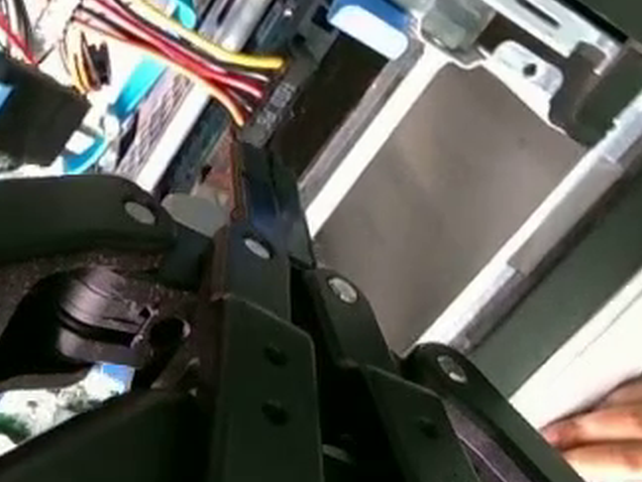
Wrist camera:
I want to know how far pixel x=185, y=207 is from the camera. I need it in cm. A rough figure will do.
14 cm.
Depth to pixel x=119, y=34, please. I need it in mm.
159 mm.
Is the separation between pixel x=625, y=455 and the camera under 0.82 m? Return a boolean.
True
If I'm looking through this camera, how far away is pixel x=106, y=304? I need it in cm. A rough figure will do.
11 cm.
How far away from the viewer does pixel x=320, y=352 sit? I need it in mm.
115 mm.
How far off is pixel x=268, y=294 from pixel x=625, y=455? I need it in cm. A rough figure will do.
36 cm.
